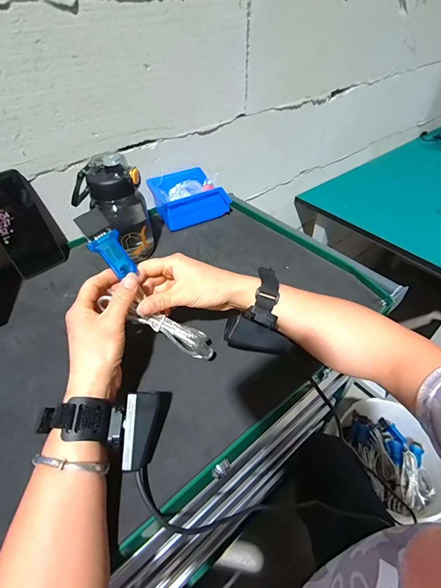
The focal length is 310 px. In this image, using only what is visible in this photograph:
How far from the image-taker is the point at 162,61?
1.716ft

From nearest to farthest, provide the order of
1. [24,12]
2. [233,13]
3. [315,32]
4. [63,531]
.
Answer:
[63,531] → [24,12] → [233,13] → [315,32]

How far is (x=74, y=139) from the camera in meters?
0.501

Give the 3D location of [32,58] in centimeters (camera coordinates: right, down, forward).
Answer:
(-25.3, -31.7, 41.7)

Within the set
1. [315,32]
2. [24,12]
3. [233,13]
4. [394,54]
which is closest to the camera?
[24,12]

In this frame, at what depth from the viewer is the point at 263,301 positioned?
36.7 cm

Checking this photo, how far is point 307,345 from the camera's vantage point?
0.378 meters

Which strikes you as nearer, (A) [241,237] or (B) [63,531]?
(B) [63,531]

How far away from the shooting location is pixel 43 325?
455mm

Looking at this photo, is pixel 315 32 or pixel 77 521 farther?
pixel 315 32

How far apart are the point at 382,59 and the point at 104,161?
902mm

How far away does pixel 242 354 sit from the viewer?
40.6 cm

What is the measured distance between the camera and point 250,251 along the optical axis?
0.568 meters

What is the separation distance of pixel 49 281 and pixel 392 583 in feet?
1.843

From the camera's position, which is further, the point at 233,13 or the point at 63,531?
the point at 233,13

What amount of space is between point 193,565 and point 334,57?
4.036 ft

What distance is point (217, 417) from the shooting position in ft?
1.158

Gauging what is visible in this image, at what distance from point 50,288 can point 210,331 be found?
10.94 inches

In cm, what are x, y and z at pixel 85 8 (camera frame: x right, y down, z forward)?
(-18.5, -39.1, 42.4)

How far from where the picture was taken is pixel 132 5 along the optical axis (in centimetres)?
45.3

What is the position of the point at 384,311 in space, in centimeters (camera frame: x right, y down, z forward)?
(24.2, 2.6, 45.7)

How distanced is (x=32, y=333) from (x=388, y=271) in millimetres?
1718

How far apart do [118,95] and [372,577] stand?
0.692m
